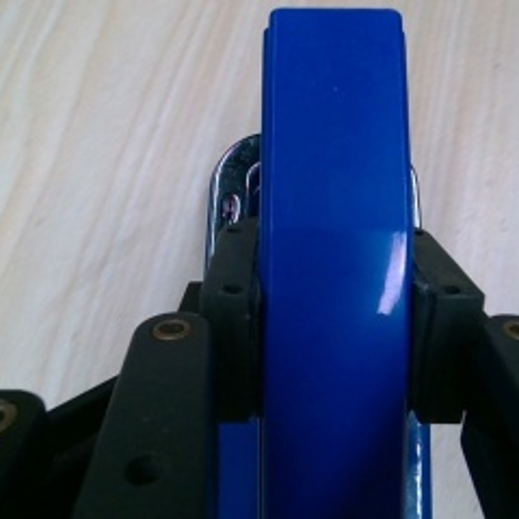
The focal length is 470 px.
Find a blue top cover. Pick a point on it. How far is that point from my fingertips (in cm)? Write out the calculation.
Where the fingertips would meet: pixel (331, 268), depth ≈ 11.2 cm
Blue top cover: pixel (336, 161), depth ≈ 7.7 cm
Forward = object depth - fingertip depth = 7.7 - 11.2 = -3.5 cm
Right of the fingertips ≈ -0.2 cm
Down from the fingertips ≈ -1.8 cm
Total distance = sqrt(forward^2 + right^2 + down^2) = sqrt((-3.5)^2 + (-0.2)^2 + (-1.8)^2) = 3.9 cm
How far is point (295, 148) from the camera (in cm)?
7.7
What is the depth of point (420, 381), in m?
0.08
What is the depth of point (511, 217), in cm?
13.5
